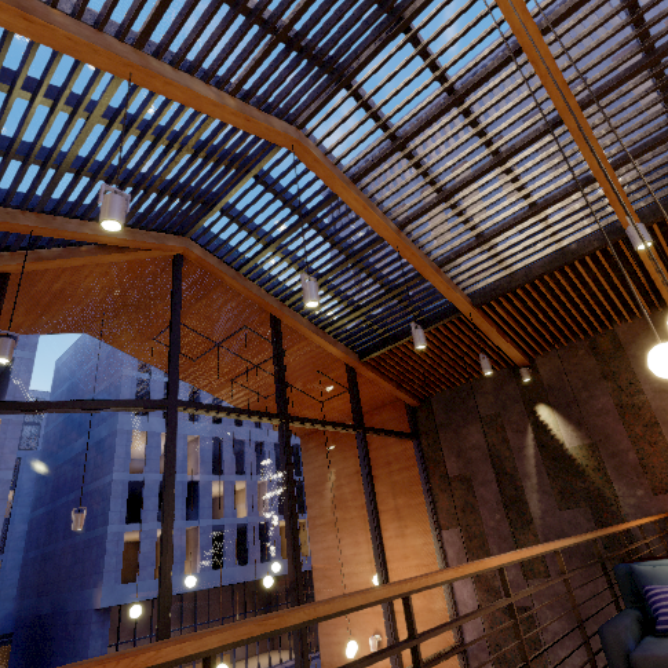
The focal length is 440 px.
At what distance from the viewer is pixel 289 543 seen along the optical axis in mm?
6625

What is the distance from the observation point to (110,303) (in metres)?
8.72

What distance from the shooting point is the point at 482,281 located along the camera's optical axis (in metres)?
7.51

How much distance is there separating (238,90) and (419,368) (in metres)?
6.41

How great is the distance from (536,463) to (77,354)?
132 feet

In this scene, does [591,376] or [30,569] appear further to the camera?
[30,569]

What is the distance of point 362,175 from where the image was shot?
237 inches

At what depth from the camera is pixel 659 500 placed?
689 centimetres

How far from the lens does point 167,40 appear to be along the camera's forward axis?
3966 mm

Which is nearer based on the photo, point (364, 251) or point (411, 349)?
point (364, 251)

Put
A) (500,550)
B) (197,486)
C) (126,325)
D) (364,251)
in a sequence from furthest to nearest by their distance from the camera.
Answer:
(197,486) > (126,325) > (500,550) > (364,251)

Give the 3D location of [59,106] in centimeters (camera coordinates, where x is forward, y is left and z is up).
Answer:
(424, 262, 218)

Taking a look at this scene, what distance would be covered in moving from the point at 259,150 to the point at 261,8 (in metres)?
1.94

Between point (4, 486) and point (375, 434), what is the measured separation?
24208mm

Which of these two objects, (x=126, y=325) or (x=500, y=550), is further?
(x=126, y=325)

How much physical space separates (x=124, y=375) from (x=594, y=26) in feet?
105

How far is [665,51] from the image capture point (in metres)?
4.57

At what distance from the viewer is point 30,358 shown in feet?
89.0

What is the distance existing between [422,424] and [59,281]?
774 cm

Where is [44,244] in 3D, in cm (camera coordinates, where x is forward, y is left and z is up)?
(635, 411, 128)

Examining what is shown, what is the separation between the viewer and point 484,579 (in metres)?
8.45

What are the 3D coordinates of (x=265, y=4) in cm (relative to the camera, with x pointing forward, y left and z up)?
(392, 61, 296)

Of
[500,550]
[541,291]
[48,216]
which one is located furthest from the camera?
[500,550]
